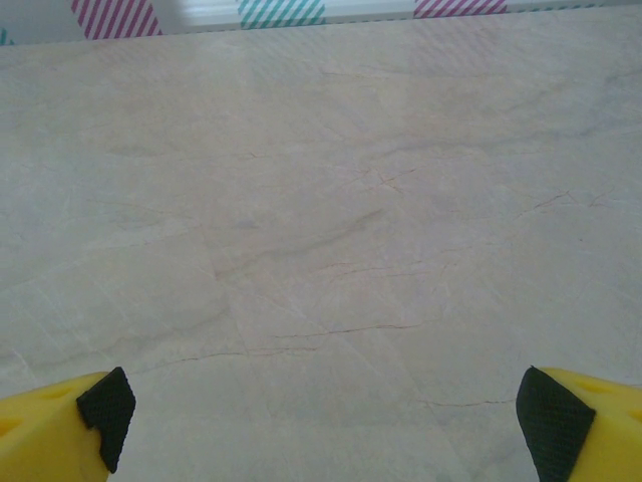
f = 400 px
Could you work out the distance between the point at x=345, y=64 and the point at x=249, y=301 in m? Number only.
0.227
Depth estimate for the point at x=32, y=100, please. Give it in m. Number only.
0.332
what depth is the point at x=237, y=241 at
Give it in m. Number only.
0.213
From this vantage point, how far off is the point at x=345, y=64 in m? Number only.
0.322
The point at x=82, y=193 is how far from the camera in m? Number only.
0.250
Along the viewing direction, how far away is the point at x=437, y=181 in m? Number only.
0.229
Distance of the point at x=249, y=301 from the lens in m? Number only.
0.189
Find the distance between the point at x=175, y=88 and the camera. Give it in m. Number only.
0.323
